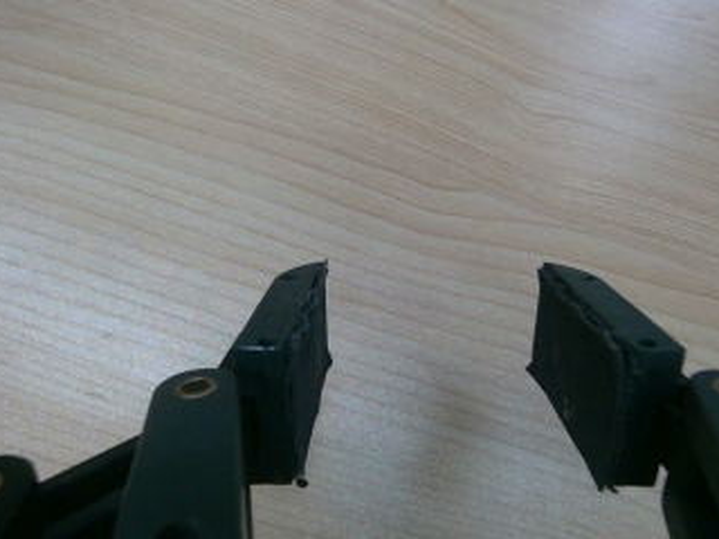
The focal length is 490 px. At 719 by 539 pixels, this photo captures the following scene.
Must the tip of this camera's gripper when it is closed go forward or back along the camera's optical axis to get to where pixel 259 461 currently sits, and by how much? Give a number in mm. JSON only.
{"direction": "back", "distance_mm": 36}

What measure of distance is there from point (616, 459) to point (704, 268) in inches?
4.63

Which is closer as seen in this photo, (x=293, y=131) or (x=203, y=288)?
(x=203, y=288)

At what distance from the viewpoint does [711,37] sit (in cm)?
21.9

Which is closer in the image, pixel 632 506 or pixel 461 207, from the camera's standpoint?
pixel 632 506

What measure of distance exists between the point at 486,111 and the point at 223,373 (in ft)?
0.476

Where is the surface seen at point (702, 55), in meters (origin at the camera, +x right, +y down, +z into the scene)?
(0.156, -0.098, 0.211)

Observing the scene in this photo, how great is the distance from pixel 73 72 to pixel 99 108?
19 millimetres

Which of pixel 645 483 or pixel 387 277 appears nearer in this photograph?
pixel 645 483

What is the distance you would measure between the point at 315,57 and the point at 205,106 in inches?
1.80

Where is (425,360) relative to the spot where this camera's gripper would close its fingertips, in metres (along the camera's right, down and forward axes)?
(0.002, 0.018, 0.018)

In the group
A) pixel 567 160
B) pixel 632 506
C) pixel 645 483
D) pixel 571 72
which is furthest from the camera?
pixel 571 72

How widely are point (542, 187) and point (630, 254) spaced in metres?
0.036

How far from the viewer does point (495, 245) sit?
15.0 cm

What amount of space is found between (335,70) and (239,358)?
0.136 meters

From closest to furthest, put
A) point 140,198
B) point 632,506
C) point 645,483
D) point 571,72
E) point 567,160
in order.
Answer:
point 645,483 < point 632,506 < point 140,198 < point 567,160 < point 571,72

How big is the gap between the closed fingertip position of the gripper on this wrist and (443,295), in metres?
0.029

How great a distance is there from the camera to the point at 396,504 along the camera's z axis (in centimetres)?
11.2

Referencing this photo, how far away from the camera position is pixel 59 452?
0.111 metres

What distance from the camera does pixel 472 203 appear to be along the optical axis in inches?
6.17

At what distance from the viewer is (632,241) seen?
0.157 metres

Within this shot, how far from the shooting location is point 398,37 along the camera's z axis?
7.55 inches

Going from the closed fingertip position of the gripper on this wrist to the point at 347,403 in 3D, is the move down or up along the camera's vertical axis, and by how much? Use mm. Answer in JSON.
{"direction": "down", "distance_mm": 27}

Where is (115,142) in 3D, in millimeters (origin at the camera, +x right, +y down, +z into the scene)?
(-74, -39, 153)

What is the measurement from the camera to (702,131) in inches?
7.35

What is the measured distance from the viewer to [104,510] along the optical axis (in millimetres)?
63

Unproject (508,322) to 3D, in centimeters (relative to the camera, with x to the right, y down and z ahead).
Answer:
(4.3, 1.5, 13.8)
